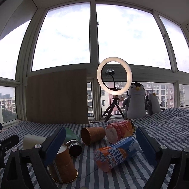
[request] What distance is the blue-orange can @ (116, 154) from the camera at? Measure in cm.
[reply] That's 17.8 cm.
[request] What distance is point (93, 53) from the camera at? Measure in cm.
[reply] That's 72.0 cm.
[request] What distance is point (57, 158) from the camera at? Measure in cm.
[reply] That's 13.4 cm.
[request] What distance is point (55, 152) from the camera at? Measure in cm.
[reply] That's 7.4 cm.
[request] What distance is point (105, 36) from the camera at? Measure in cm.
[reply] That's 75.4 cm.
